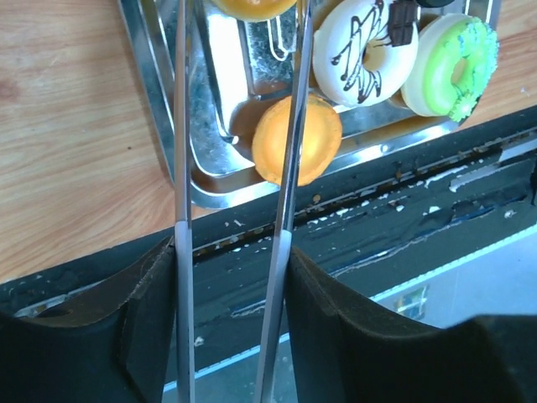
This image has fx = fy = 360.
distance, fingertips to the green donut ... 22 cm.
